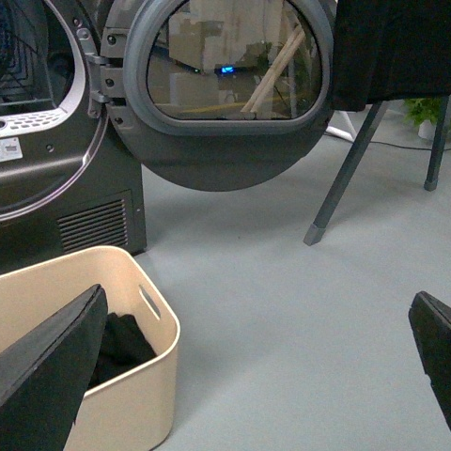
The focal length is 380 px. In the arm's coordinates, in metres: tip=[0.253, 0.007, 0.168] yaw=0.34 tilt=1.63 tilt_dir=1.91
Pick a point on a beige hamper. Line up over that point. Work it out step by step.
Beige hamper: pixel (122, 390)
Where the gripper would land: below the image
Gap right in the image ≈ -0.113 m
Gap up in the image ≈ 0.219 m
Image right, in the arm's axes = (cos(yaw), sin(yaw)) = (cos(0.34), sin(0.34)) = (0.943, 0.333)
Image up, in the arm's axes = (-sin(yaw), cos(yaw)) = (-0.333, 0.943)
Move = gap right · image right + gap up · image up = -0.113 · (0.943, 0.333) + 0.219 · (-0.333, 0.943) = (-0.179, 0.169) m
New position = tip + move = (0.253, 0.007) + (-0.179, 0.169) = (0.074, 0.176) m
Length of the move = √((-0.179)² + 0.169²) = 0.246 m
Lined up to begin with (within 0.02 m)? 0.246 ≥ 0.02, so no
